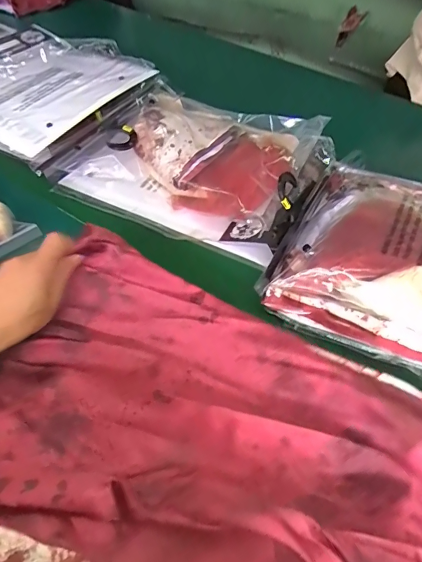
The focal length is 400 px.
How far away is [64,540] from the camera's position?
36.0 cm

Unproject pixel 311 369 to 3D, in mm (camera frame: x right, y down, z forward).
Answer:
(109, 97, 438)

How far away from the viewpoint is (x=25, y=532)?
14.25 inches

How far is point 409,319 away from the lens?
443mm

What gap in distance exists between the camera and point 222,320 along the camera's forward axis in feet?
1.551

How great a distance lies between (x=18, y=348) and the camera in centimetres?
45.8

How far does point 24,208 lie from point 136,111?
26.0 centimetres

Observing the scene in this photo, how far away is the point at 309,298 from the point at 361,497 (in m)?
0.212

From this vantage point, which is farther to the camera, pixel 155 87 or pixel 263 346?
pixel 155 87

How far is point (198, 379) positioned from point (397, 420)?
0.675 feet

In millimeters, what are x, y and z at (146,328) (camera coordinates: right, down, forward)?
(-77, 57, 477)

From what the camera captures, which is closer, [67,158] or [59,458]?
[59,458]

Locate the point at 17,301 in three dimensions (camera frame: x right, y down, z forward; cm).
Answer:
(-20.4, 2.1, 42.6)

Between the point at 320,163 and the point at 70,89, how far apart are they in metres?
0.465

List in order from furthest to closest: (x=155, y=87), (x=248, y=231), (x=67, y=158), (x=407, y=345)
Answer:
1. (x=155, y=87)
2. (x=67, y=158)
3. (x=248, y=231)
4. (x=407, y=345)

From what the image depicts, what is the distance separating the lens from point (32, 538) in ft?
1.176

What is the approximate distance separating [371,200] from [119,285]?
0.362 m

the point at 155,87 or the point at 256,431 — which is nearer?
the point at 256,431

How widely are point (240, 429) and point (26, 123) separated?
1.988 feet

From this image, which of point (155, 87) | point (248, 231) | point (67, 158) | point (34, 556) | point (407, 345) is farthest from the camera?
point (155, 87)

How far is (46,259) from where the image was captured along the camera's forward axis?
0.447 meters

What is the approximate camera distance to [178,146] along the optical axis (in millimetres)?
630

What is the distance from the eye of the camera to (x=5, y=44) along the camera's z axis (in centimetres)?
78.5
